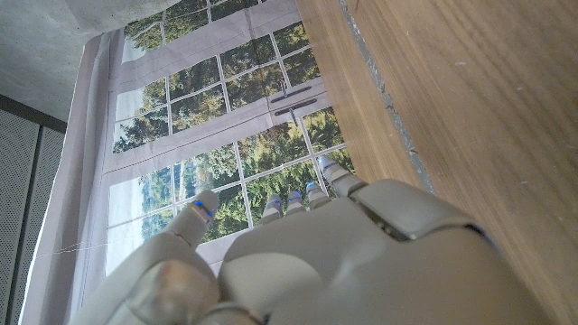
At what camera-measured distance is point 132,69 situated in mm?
766

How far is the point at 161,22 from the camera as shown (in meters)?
0.83

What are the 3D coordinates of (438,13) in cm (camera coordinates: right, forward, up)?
(11.6, 15.3, 10.7)

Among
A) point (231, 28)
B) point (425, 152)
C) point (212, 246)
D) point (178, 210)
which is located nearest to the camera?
point (425, 152)

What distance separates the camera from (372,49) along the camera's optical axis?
26.1 cm

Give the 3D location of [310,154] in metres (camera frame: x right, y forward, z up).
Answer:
(0.067, 0.533, 0.030)

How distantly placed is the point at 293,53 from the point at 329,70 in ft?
0.67

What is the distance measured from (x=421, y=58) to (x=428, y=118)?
5.1 cm

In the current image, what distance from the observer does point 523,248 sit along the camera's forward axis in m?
0.14

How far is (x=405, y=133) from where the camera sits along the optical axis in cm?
23.8

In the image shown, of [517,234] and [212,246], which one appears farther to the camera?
[212,246]

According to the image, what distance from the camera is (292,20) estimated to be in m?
0.69

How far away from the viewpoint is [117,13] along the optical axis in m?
0.87

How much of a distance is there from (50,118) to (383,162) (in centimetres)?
184.8

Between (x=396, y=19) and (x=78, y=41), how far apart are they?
4.397 feet

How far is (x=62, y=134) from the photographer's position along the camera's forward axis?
1280 millimetres

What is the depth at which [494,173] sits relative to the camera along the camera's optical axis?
14.2cm

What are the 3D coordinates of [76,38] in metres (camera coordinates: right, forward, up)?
(-0.941, 0.915, 0.535)

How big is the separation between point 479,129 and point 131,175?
75.3 cm

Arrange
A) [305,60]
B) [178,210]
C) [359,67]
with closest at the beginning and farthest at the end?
[359,67], [178,210], [305,60]

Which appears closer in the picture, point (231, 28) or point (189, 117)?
point (189, 117)

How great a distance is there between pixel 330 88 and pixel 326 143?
0.13 m

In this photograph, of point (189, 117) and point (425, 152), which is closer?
point (425, 152)
